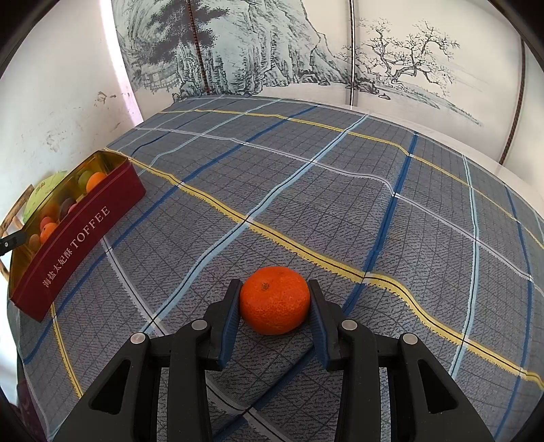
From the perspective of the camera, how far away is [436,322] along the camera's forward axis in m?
0.098

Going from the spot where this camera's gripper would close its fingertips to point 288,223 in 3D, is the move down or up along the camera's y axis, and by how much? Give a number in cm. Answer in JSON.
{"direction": "up", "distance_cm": 4.2}

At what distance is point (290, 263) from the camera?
143 mm

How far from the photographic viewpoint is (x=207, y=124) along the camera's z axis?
35.1cm

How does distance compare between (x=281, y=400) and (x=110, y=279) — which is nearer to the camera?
(x=281, y=400)

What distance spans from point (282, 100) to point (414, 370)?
0.505 meters

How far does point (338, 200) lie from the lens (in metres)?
0.178

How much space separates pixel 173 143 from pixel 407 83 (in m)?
0.557

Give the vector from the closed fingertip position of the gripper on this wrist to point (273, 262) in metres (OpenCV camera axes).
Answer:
(-0.001, -0.014, 0.015)

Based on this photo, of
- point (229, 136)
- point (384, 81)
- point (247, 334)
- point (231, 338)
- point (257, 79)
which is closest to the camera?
point (231, 338)

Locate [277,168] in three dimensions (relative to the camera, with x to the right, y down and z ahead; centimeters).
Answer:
(0.5, -6.7, 22.1)

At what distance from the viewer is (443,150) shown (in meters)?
0.247

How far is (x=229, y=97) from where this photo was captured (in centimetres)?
49.2

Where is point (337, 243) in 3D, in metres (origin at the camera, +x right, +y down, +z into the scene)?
(0.047, 0.010, 0.147)

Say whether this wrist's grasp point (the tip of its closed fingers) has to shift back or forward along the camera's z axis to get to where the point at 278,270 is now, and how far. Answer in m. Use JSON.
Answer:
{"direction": "back", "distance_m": 0.019}

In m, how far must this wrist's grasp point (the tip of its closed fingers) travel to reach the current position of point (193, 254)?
0.070

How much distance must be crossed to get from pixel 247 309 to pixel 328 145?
8.95 inches

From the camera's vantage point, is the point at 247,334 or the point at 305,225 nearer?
the point at 247,334

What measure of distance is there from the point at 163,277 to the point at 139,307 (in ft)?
0.103

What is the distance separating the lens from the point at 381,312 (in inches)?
4.38

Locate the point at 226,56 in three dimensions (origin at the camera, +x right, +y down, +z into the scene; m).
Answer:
(-0.145, -0.552, 0.486)

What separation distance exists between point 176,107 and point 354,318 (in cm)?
68.6

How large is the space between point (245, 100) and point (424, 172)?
433mm

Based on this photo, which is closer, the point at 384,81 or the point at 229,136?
the point at 229,136

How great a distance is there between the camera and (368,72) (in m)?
0.388

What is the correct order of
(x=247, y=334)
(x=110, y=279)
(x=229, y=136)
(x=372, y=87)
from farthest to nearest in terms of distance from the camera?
(x=372, y=87), (x=229, y=136), (x=110, y=279), (x=247, y=334)

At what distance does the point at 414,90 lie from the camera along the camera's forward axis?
1.144ft
